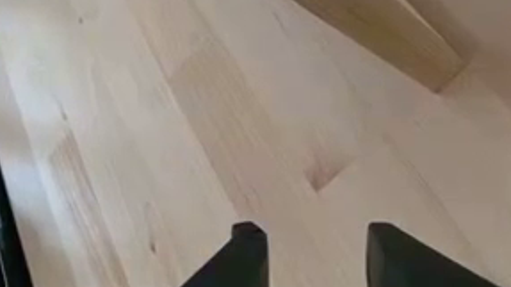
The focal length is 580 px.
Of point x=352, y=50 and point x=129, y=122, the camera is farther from point x=129, y=122.
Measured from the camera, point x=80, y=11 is 17.9 in away.
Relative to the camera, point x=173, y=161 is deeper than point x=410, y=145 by 3.7 in.
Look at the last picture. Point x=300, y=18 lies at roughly 12.5 in from the camera.
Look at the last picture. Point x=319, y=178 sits 11.4 in from the camera.
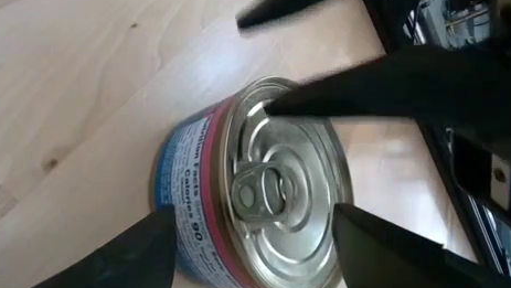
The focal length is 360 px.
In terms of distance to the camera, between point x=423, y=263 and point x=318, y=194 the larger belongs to point x=318, y=194.
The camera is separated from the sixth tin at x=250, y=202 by 4.7 in.
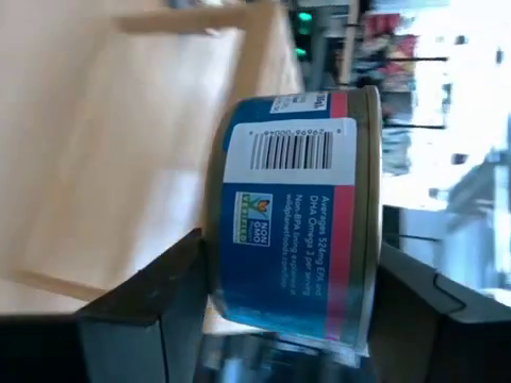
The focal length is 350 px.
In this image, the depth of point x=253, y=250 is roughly 3.4 in.
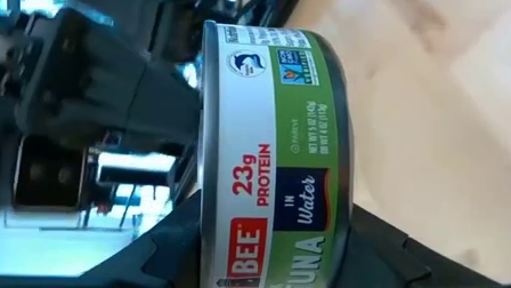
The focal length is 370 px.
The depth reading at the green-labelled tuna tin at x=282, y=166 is 3.2 in.
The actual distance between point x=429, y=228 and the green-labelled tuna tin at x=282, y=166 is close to 7.7 in.
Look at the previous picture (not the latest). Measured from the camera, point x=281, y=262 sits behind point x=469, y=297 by 0.8 in.
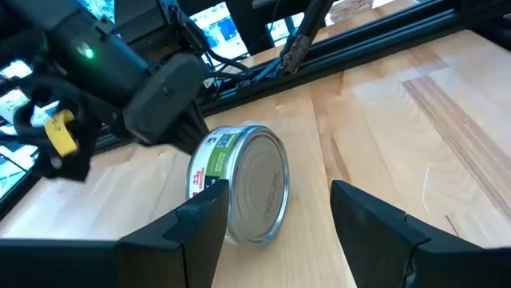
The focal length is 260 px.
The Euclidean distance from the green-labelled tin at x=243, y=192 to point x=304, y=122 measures 5.9 in.
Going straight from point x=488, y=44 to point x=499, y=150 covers 5.8 in.
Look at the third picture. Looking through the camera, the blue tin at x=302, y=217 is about 3.3 in away.
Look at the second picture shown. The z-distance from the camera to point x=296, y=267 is 5.1 in.
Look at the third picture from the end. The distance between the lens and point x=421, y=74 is 148.7 in.
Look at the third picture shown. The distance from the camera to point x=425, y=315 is 2.6 in.
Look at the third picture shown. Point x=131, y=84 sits 14.1 in from the camera.
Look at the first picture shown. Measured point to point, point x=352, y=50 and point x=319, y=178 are 2.6 in apart.
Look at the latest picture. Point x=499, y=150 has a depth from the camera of 6.8 in.
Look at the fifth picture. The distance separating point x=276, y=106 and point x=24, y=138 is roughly 9.6 in.
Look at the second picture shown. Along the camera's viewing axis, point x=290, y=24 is 10.0 in out.
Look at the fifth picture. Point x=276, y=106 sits 13.0 in from the camera.
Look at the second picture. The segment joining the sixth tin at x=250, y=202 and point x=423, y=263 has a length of 2.3 in.
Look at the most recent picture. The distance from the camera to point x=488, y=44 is 10.1 in.
